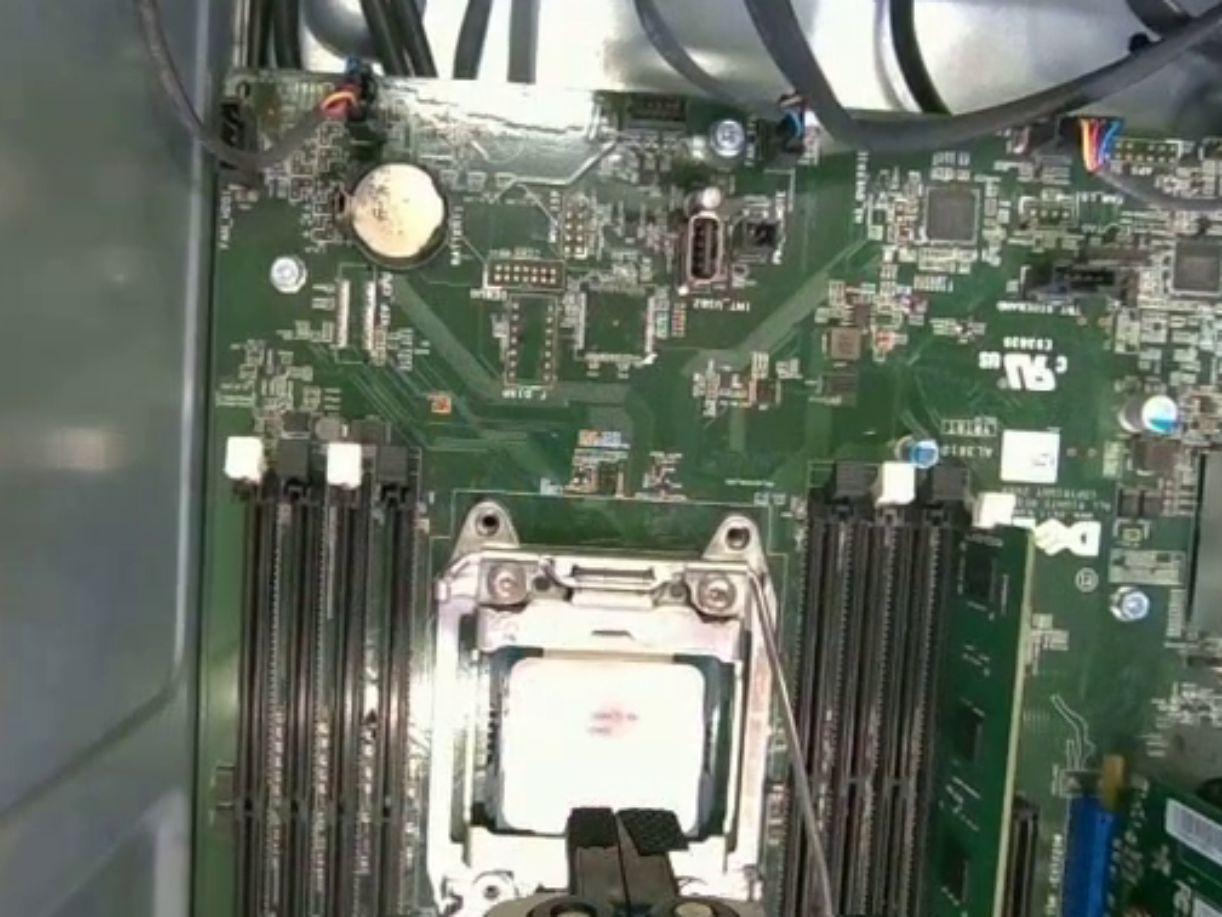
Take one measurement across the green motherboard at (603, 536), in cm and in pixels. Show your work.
Real size ≈ 22.9 cm
Edges: (207, 536), (1196, 536)
Apparent size = 1196 − 207 = 989 px
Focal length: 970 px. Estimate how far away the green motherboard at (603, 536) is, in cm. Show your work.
Distance from the camera = focal length × real size ÷ apparent size = 970 × 22.9 ÷ 989 = 22.5 cm
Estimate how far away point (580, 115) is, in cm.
21.3
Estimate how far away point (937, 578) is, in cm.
21.8
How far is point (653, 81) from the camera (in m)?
0.23
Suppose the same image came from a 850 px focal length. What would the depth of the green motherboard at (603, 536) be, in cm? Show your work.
Distance from the camera = focal length × real size ÷ apparent size = 850 × 22.9 ÷ 989 = 19.7 cm
